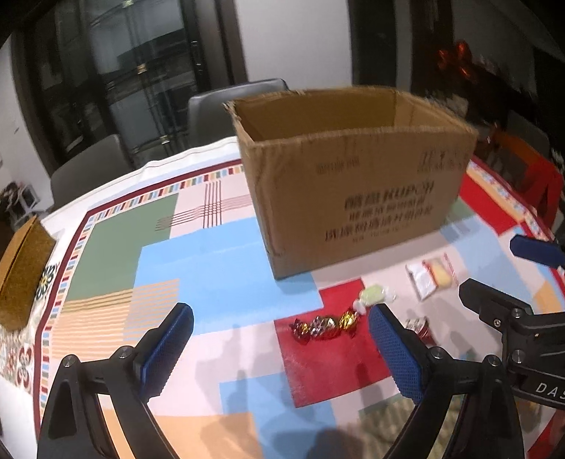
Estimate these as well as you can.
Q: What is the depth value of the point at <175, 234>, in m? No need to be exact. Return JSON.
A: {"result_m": 0.30}
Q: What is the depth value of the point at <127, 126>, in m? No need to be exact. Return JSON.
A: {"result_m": 1.08}
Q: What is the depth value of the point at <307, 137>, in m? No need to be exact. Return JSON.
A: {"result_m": 0.13}
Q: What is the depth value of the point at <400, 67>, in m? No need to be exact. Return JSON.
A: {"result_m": 1.76}
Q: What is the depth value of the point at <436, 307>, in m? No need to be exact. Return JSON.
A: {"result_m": 0.18}
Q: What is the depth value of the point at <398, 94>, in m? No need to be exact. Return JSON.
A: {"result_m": 0.24}
